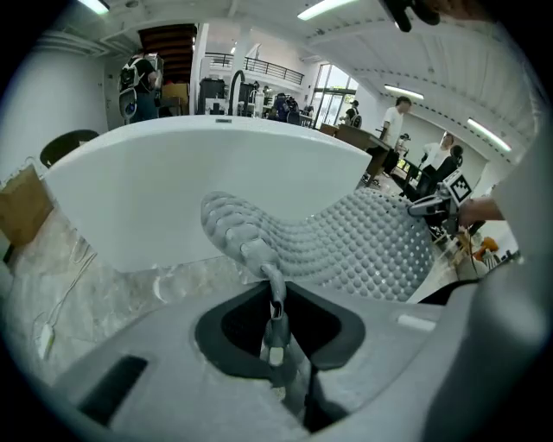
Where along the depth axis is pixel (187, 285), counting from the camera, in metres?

~0.485 m

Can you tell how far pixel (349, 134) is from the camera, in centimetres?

~134.4 cm

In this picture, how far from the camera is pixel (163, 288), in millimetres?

~432 mm

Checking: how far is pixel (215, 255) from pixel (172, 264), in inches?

~8.9 in

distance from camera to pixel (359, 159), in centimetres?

~58.1 cm

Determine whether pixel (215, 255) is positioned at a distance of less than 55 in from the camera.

yes

